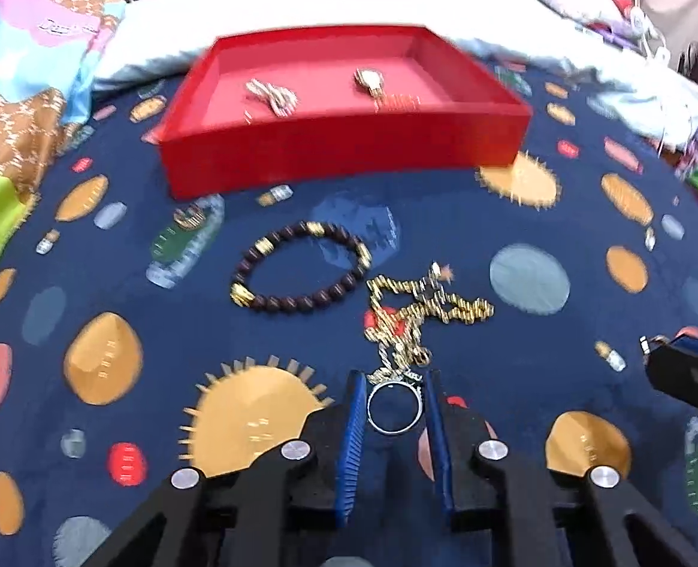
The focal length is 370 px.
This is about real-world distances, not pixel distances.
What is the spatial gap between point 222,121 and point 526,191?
0.254 metres

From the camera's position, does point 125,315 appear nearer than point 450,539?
No

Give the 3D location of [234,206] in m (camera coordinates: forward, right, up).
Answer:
(0.220, -0.072, 0.048)

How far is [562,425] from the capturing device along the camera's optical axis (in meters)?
0.139

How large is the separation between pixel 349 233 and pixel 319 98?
18.0cm

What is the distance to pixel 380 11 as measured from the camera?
42.9cm

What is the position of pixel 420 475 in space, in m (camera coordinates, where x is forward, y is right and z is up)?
(0.131, 0.027, -0.077)

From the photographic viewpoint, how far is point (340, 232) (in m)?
0.201

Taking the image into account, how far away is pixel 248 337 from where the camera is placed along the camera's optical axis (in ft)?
0.552

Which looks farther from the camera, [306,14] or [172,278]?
[306,14]

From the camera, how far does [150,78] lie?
1.204ft

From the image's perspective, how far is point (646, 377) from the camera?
0.486 feet

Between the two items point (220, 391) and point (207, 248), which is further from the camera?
point (207, 248)

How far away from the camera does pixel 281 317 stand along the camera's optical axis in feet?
0.576

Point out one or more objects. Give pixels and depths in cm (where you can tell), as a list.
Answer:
- tangled gold chain [423, 308]
- silver ring [395, 408]
- dark bead bracelet [302, 269]
- pale chain [274, 95]
- red tray [333, 152]: 21.7 cm

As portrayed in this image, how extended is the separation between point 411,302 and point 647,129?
0.624m

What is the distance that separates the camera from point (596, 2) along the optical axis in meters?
0.628

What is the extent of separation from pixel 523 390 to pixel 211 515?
0.464 ft
